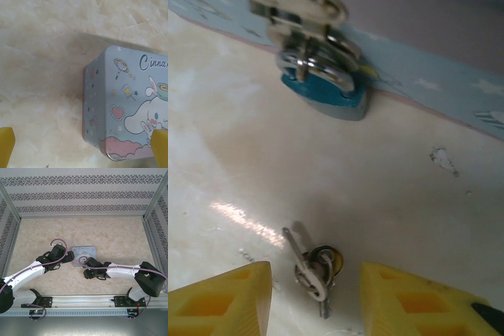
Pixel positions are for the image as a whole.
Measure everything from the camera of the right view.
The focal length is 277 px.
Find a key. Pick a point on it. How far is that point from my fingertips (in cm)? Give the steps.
Where the fingertips would meet: at (315, 275), depth ≈ 9.3 cm
Key: at (316, 267), depth ≈ 10.7 cm
Forward = object depth - fingertip depth = 10.7 - 9.3 = 1.4 cm
Right of the fingertips ≈ 0.0 cm
Down from the fingertips ≈ 0.2 cm
Straight-line distance = √(forward² + right² + down²) = √(1.4² + 0.0² + 0.2²) = 1.4 cm
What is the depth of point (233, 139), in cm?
11.4
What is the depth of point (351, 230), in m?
0.104
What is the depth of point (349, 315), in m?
0.106
